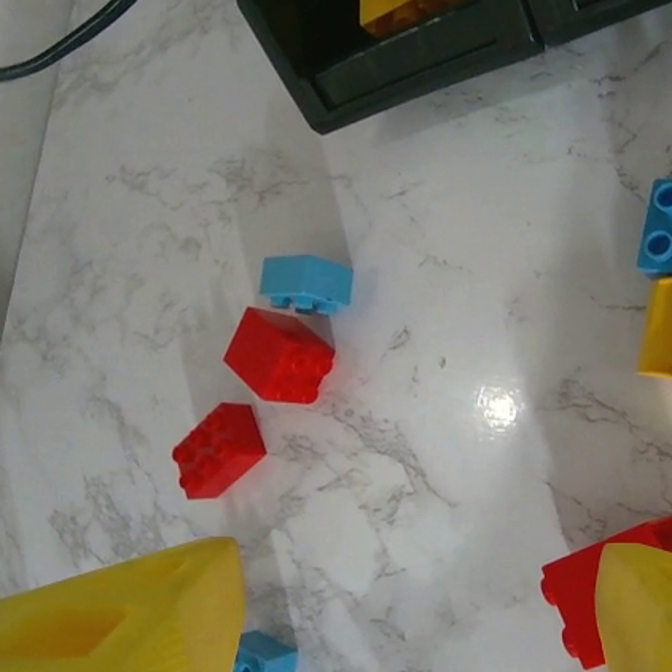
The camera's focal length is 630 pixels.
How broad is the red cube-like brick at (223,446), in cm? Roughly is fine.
4
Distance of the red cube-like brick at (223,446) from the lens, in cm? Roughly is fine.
32
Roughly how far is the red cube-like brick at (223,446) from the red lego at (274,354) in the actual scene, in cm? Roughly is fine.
6
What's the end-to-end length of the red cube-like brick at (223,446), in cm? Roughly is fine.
5
